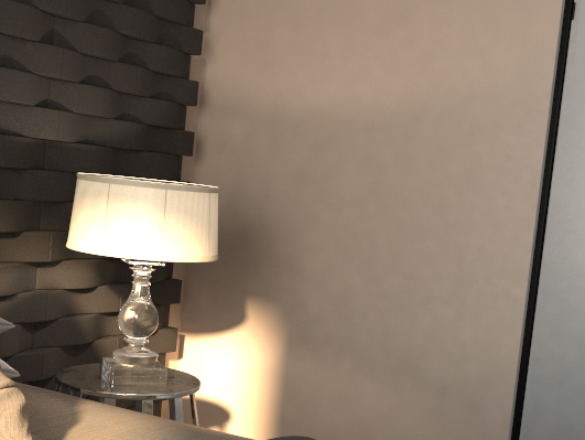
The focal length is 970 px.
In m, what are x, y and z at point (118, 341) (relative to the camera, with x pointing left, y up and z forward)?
(0.64, -0.45, 3.66)

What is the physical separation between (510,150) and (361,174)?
0.60 m

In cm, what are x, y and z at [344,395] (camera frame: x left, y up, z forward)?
(-21, -70, 383)

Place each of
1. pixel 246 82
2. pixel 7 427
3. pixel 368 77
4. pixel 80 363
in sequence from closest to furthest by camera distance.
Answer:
pixel 7 427, pixel 80 363, pixel 368 77, pixel 246 82

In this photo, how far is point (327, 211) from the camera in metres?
3.86

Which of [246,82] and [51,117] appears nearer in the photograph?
[51,117]

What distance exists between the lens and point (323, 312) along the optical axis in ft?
12.7

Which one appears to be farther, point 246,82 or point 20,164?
point 246,82

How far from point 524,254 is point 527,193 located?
0.22 meters

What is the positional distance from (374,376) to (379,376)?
24 millimetres

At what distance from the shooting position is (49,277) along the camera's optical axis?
132 inches

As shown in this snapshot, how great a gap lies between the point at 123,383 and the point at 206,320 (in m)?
1.13

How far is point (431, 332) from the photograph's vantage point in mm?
3656

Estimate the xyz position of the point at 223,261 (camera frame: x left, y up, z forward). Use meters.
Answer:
(0.29, -0.18, 4.09)

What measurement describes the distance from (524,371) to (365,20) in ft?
4.83

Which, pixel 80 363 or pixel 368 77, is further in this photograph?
pixel 368 77

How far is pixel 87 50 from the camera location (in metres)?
3.36

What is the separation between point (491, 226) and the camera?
11.6ft

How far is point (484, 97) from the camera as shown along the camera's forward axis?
357 cm

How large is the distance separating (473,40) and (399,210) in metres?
0.69

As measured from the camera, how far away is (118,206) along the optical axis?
2877mm

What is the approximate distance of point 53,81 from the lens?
10.8ft

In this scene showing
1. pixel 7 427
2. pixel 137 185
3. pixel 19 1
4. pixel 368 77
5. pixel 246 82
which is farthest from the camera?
pixel 246 82
